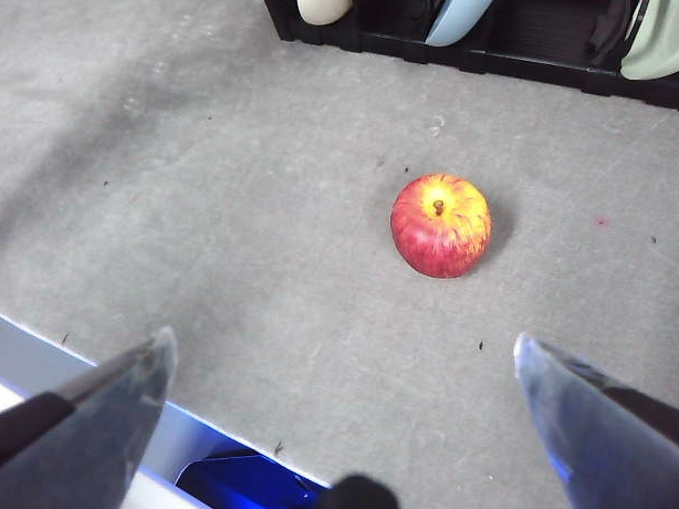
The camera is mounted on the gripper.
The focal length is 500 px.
**Estimate the distance between the camera and the apple seen at 440,224.
A. 0.520 m
B. 0.338 m**
B

**So how far is the apple seen at 440,224 from pixel 98,191?
A. 0.352 m
B. 0.168 m**
A

**How far is pixel 90,454 from pixel 110,423? (Unit: m)**
0.007 m

**What distance separates pixel 110,423 from the camera?
A. 0.055 m
B. 0.184 m
C. 0.101 m**
C

**Checking: how far is pixel 407,35 from my camera right now?
A. 0.109 m
B. 0.178 m
C. 0.472 m
D. 0.290 m**
C

**Which is the more distant of pixel 98,191 and pixel 332,361?
A. pixel 332,361
B. pixel 98,191**
B

**At what distance from the camera does pixel 110,85 appear?
A. 0.566 m
B. 0.284 m**
A

